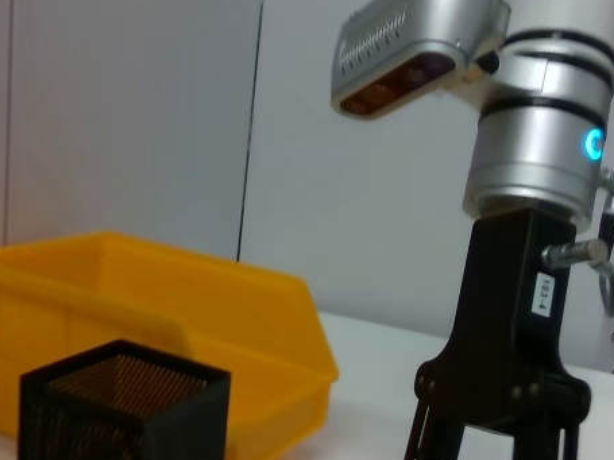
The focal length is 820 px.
camera-nearest of pixel (x=282, y=151) and pixel (x=95, y=310):
Pixel (x=95, y=310)
Distance (pixel (x=120, y=429), pixel (x=282, y=151)):
61 centimeters
pixel (x=120, y=429)-pixel (x=377, y=178) closer to camera:
Pixel (x=120, y=429)
which farther pixel (x=580, y=289) or pixel (x=29, y=219):
Pixel (x=580, y=289)
